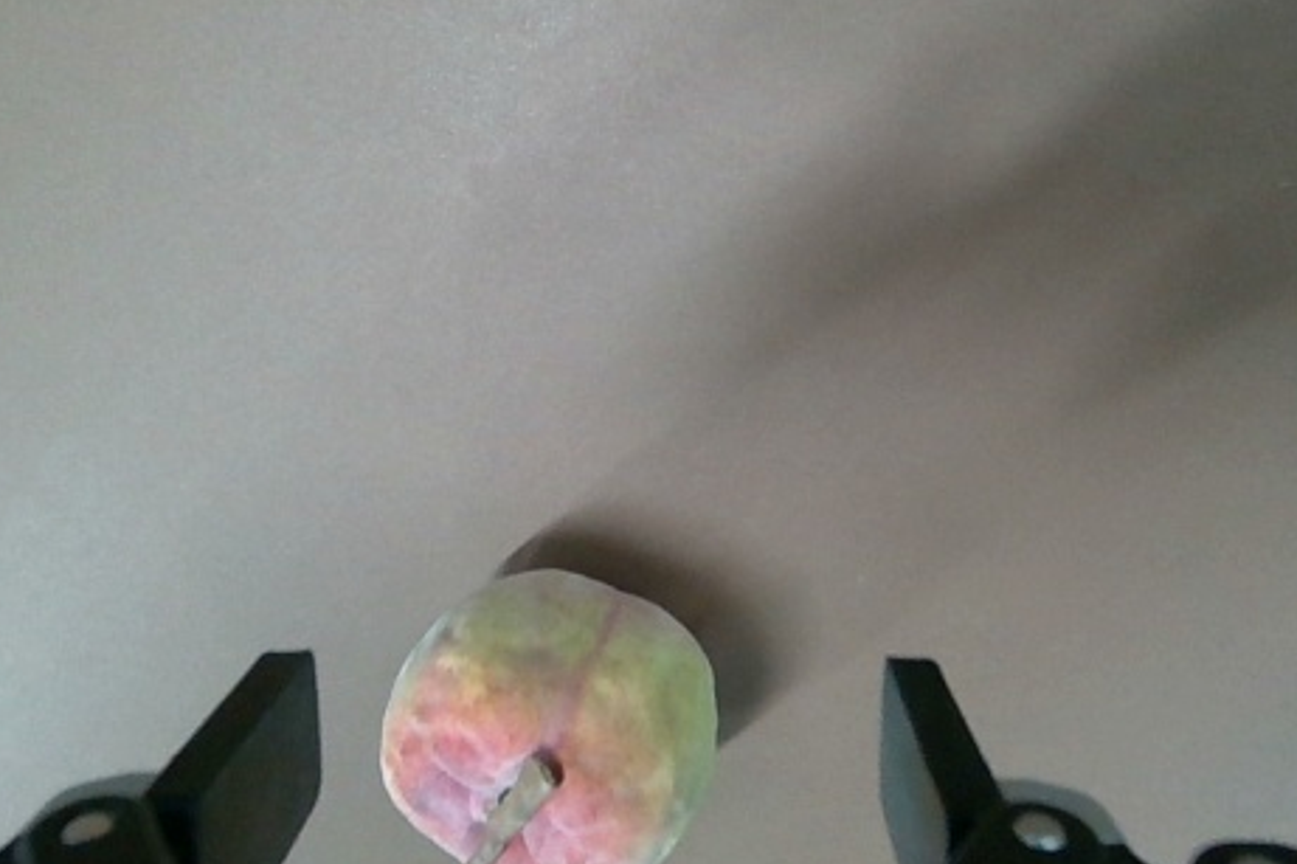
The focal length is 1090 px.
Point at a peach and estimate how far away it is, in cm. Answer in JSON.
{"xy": [550, 741], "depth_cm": 21.9}
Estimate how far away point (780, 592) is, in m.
0.280
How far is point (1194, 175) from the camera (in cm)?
23.2
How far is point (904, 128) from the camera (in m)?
0.239
